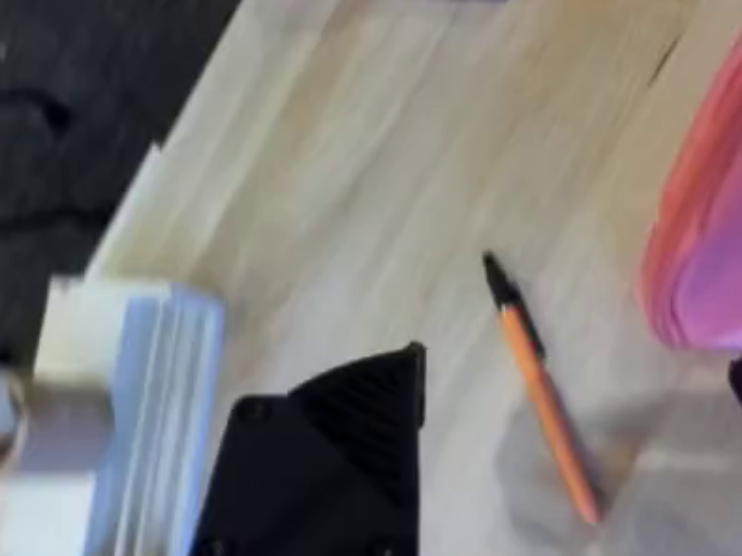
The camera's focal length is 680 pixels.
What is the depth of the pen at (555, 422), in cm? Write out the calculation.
Real span ≈ 15.3 cm
Edges: (489, 253), (595, 522)
Apparent span = √((595 − 489)² + (522 − 253)²) = 289 px
Distance = focal length × real span ÷ apparent span = 680 × 15.3 ÷ 289 = 36.0 cm
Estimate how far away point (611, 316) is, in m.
0.356
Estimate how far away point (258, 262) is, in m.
0.465
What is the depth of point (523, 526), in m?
0.353
